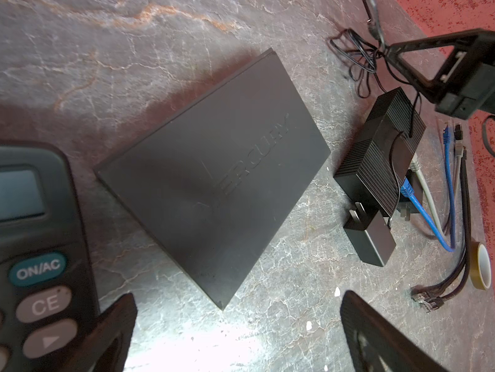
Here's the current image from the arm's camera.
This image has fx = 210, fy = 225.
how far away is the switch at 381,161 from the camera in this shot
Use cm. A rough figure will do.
24 centimeters.
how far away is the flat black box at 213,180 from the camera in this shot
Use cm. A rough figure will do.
13 centimeters.
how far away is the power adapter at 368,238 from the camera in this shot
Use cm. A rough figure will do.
21 centimeters.
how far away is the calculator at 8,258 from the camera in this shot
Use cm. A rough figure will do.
8 centimeters.
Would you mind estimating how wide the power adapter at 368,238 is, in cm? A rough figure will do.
4 centimeters.
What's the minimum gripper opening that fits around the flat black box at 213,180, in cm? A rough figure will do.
10 centimeters.
